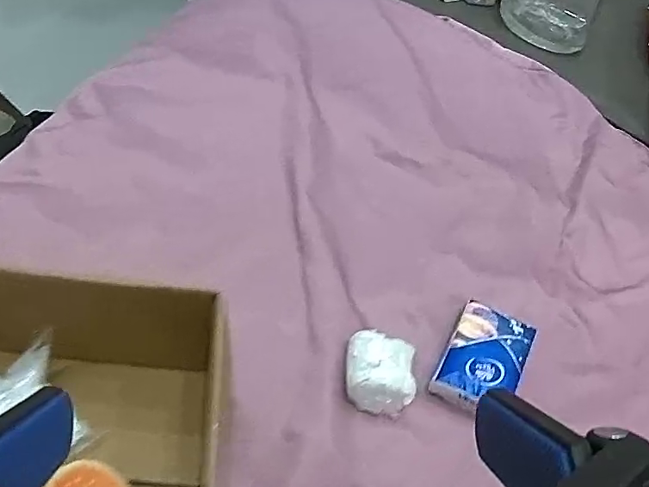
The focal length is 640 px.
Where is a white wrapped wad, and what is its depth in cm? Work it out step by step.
Pixel: (380, 372)
Opposite edges: (381, 332), (381, 416)
Span in pixels = 416 - 332 = 84 px
True span ~ 4.9 cm
Distance from the camera = focal length * true span / span in pixels = 640 * 4.9 / 84 = 37.3 cm
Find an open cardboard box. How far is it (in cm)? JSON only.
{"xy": [145, 304], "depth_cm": 30.0}
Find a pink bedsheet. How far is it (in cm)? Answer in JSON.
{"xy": [368, 148], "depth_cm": 48.5}
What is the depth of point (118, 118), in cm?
46.8
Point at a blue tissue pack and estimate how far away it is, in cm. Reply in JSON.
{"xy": [482, 362], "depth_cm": 37.6}
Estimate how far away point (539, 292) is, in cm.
43.3
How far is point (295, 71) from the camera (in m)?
0.512
